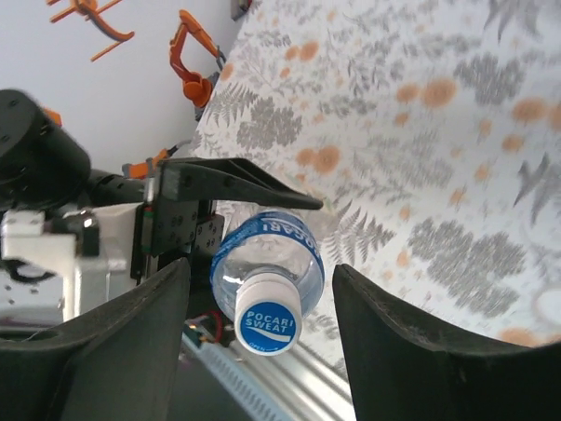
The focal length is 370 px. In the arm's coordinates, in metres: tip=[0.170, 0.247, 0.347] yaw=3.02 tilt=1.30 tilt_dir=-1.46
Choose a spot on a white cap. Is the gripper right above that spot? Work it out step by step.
White cap: pixel (268, 317)
Going straight down, the gripper lands at: (461, 323)
Error right in the image ≈ -0.007 m
Error up in the image ≈ -0.017 m
Image right, in the arm's axes = (cos(yaw), sin(yaw)) = (cos(3.02), sin(3.02)) = (-0.993, 0.121)
Image up, in the arm's axes = (-sin(yaw), cos(yaw)) = (-0.121, -0.993)
Move = error right · image right + error up · image up = -0.007 · (-0.993, 0.121) + (-0.017) · (-0.121, -0.993) = (0.009, 0.016) m
New position = tip + move = (0.170, 0.247) + (0.009, 0.016) = (0.179, 0.263) m
Length of the move = √(0.009² + 0.016²) = 0.018 m
Lined up (within 0.02 m)? 0.018 < 0.02, so yes
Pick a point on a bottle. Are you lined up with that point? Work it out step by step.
Bottle: pixel (268, 275)
Going straight down, the gripper lands at: (461, 323)
Error right in the image ≈ -0.014 m
Error up in the image ≈ 0.003 m
Image right, in the arm's axes = (cos(yaw), sin(yaw)) = (cos(3.02), sin(3.02)) = (-0.993, 0.121)
Image up, in the arm's axes = (-sin(yaw), cos(yaw)) = (-0.121, -0.993)
Move = error right · image right + error up · image up = -0.014 · (-0.993, 0.121) + 0.003 · (-0.121, -0.993) = (0.014, -0.005) m
New position = tip + move = (0.170, 0.247) + (0.014, -0.005) = (0.184, 0.242) m
Length of the move = √(0.014² + (-0.005)²) = 0.015 m
Lined up (within 0.02 m)? 0.015 < 0.02, so yes
